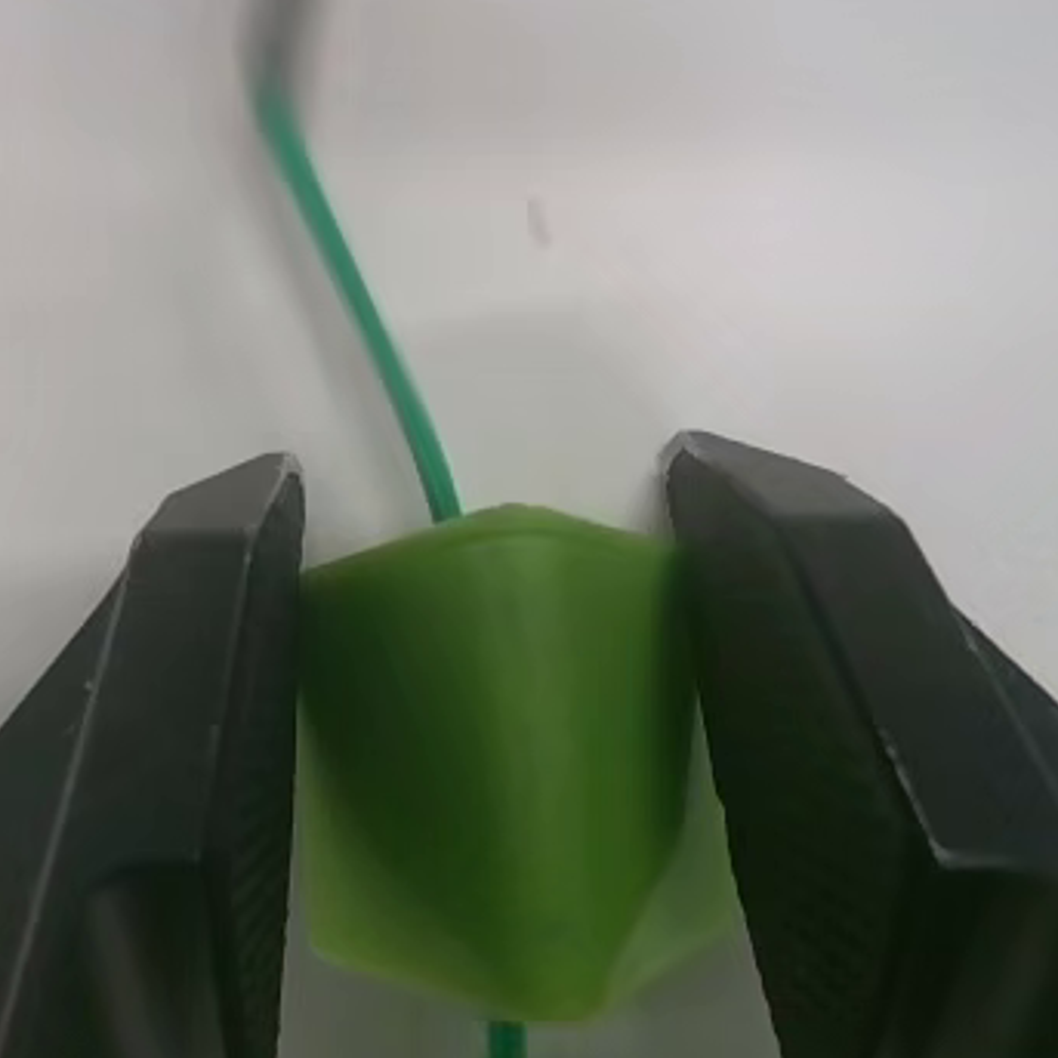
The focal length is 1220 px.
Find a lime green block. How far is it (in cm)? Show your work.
Location: (507, 803)
Edge pixels: (456, 522), (541, 1018)
Apparent size = sqrt((541 - 456)^2 + (1018 - 522)^2) = 503 px
Physical size ≈ 3.1 cm
Distance from the camera = focal length * physical size / apparent size = 1220 * 3.1 / 503 = 7.5 cm
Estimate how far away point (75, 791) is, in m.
0.062
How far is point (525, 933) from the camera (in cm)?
7.4
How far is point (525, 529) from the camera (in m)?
0.082
